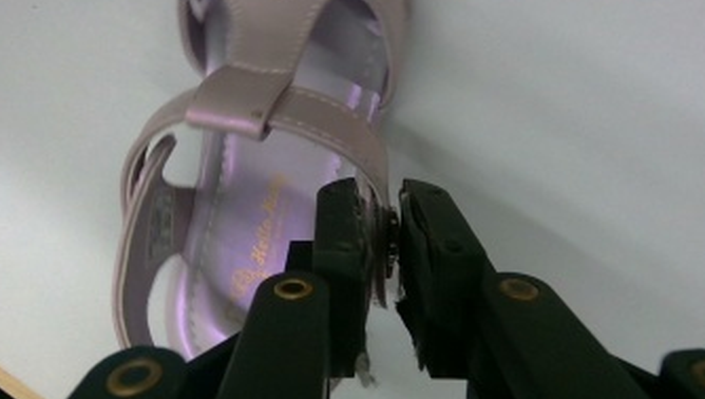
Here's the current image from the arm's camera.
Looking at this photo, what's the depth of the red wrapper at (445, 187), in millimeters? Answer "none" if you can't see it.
none
